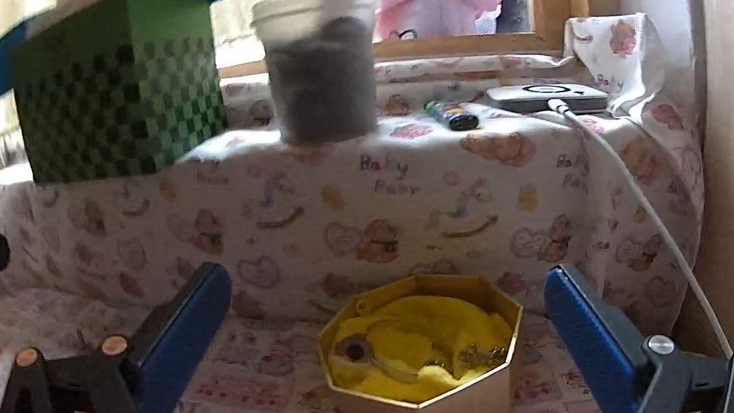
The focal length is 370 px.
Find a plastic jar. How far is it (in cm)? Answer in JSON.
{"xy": [318, 34], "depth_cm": 22.9}
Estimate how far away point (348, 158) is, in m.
0.233
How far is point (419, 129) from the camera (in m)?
0.251
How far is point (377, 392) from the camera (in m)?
0.164
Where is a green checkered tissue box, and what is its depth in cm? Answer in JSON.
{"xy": [117, 89], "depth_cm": 20.0}
